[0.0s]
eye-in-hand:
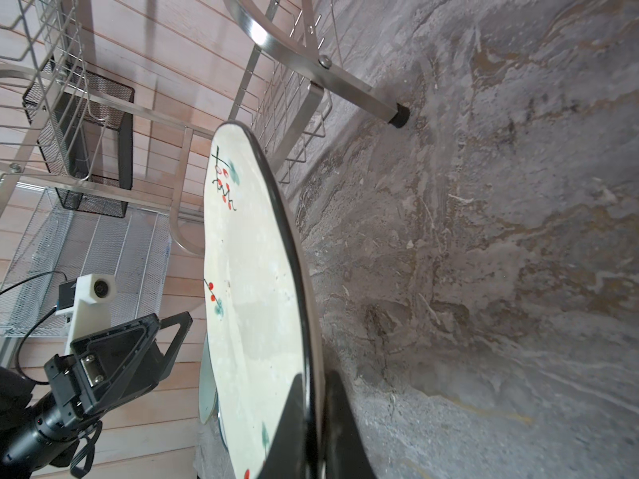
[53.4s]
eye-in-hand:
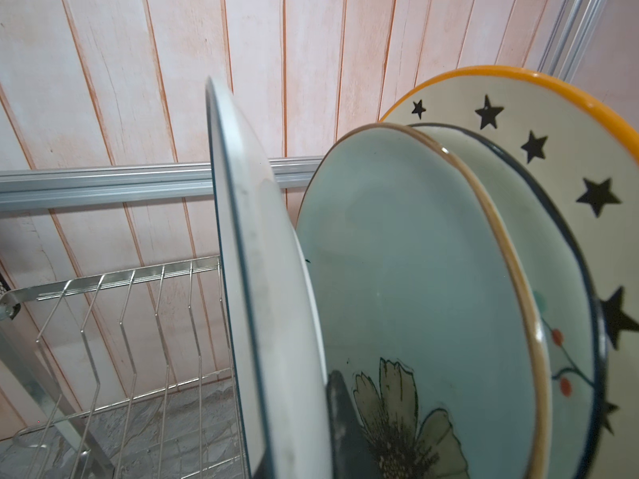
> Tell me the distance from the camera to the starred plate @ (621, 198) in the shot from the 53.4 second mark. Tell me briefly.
Somewhere near 9 cm.
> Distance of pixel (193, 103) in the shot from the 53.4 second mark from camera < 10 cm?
No.
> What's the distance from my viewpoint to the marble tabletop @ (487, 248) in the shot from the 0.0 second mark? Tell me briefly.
About 16 cm from the camera.
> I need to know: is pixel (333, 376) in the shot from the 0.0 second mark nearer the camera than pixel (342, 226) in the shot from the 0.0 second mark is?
Yes.
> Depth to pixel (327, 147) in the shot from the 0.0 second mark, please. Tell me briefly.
It's about 34 cm away.
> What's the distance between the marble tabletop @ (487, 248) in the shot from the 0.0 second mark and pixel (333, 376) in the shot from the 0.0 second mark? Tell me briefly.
My estimate is 12 cm.
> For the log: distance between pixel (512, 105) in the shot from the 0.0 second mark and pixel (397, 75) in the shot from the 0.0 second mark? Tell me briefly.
~12 cm
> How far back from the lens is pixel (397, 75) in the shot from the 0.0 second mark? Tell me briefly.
About 24 cm from the camera.
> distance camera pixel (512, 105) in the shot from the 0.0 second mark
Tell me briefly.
It's about 15 cm away.
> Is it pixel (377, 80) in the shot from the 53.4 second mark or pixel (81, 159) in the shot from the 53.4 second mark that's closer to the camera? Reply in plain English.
Pixel (81, 159) in the shot from the 53.4 second mark, by the look of it.
